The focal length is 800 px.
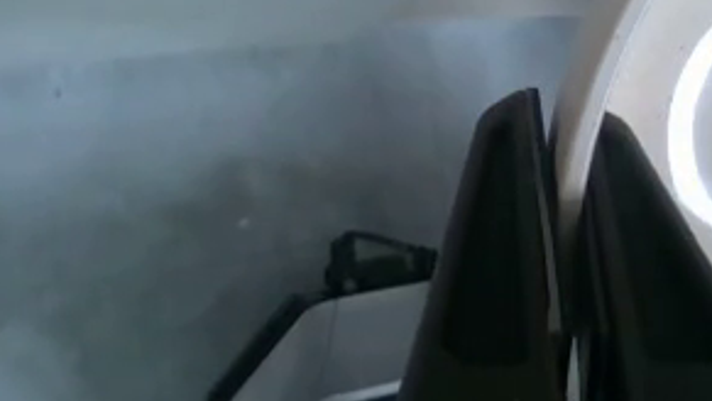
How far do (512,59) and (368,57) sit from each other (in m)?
0.186

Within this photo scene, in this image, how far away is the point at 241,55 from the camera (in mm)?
908

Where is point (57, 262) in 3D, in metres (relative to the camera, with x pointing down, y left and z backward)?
(0.062, 0.300, -0.885)

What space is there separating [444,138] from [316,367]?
1.277ft

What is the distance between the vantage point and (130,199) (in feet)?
2.940

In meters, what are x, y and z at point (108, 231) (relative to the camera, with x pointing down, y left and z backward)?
(0.030, 0.253, -0.894)

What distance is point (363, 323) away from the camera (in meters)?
0.684

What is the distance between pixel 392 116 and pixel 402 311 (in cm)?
33.0

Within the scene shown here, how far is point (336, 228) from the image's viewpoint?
3.126 ft

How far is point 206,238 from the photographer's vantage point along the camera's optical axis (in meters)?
0.919

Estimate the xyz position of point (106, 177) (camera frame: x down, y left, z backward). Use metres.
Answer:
(-0.026, 0.255, -0.888)

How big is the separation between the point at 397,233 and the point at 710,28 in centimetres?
83.7

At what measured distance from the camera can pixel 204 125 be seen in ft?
2.981

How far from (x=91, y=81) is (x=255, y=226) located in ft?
0.744

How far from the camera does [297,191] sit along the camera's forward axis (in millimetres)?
937

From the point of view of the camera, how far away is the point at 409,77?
0.954 meters

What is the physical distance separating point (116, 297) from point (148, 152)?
0.512ft

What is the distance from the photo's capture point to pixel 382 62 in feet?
3.104
